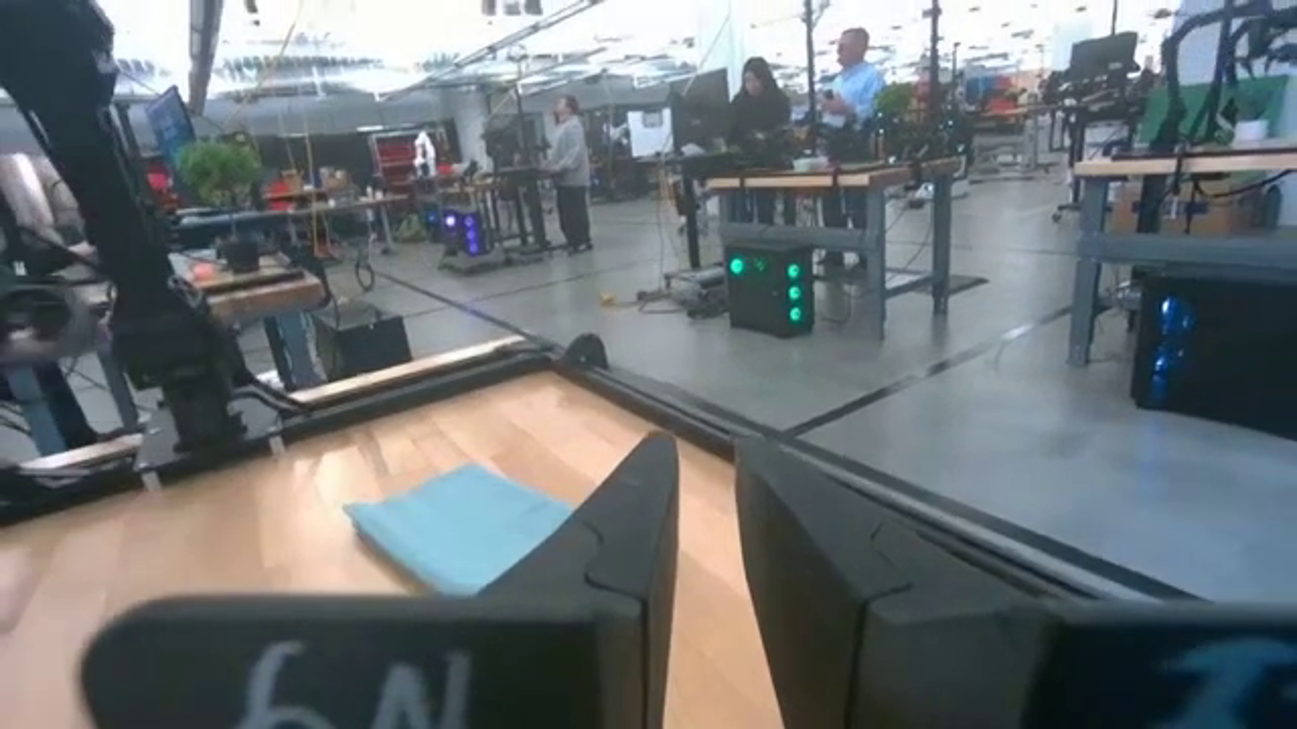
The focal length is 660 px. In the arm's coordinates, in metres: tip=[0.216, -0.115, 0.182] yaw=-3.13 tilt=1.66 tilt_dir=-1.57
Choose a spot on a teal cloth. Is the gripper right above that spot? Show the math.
Teal cloth: pixel (456, 527)
Spot straight below the gripper: below the picture
Error right in the picture ≈ -0.168 m
Error up in the picture ≈ 0.315 m
Picture right, in the arm's axes = (cos(yaw), sin(yaw)) = (cos(-3.13), sin(-3.13)) = (-1.000, -0.012)
Picture up, in the arm's axes = (-sin(yaw), cos(yaw)) = (0.012, -1.000)
Move = error right × picture right + error up × picture up = -0.168 × (-1.000, -0.012) + 0.315 × (0.012, -1.000) = (0.172, -0.313) m
Goal = tip + move = (0.216, -0.115) + (0.172, -0.313) = (0.388, -0.428) m
Distance to move = √(0.172² + (-0.313)²) = 0.357 m
Lined up (within 0.02 m)? 0.357 ≥ 0.02, so no
